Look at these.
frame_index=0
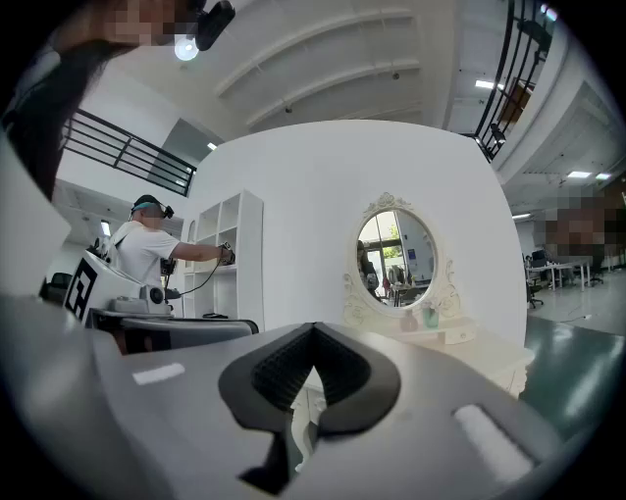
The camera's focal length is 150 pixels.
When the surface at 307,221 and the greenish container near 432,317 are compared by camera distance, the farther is the surface at 307,221.
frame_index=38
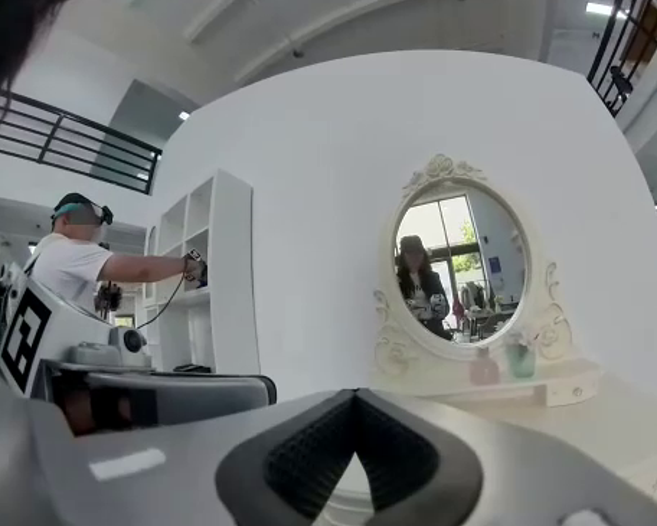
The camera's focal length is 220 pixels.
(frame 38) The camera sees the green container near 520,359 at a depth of 42.6 cm.
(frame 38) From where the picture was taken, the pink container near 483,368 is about 51.1 cm away.
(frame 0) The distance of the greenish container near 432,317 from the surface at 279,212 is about 121.5 cm.
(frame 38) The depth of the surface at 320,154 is 99.2 cm.
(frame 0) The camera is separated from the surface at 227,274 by 118.7 cm.
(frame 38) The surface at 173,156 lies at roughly 224.3 cm from the camera.
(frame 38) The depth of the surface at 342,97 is 98.7 cm.
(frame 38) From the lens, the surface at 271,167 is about 117.9 cm away.
